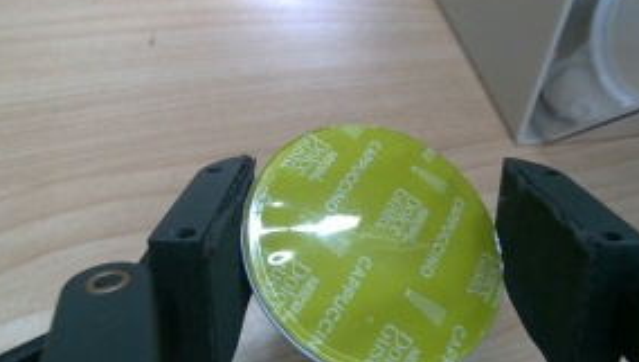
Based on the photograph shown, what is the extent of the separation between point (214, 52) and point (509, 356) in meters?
0.162

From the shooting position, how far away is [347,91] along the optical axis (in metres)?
0.204

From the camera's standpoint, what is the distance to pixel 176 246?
7.1 cm

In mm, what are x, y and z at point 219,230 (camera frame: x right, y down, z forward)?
(-15, 8, 76)

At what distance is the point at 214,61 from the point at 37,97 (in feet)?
0.221

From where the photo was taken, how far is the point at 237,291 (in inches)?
3.41

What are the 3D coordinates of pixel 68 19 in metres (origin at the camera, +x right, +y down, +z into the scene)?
(-0.107, -0.069, 0.217)

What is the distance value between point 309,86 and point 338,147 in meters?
0.116

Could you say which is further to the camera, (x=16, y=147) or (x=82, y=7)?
(x=82, y=7)

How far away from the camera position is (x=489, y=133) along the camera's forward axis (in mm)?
195

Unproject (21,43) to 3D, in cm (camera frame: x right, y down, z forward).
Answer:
(-12.0, -5.5, 20.6)

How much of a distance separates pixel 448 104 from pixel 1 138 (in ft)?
0.552

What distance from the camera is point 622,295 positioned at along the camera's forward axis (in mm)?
70

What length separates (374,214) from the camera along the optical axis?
85mm

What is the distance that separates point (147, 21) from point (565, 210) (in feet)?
0.647

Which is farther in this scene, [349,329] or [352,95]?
[352,95]

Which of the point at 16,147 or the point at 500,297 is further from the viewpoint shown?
the point at 16,147

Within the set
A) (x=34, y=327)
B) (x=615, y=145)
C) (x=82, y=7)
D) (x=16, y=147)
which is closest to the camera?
(x=34, y=327)

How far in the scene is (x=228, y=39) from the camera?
217 mm

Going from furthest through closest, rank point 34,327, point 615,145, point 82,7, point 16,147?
point 82,7, point 615,145, point 16,147, point 34,327

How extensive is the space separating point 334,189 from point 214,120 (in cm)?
11.3

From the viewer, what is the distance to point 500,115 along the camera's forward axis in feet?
0.661

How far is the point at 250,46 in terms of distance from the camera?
0.215 meters
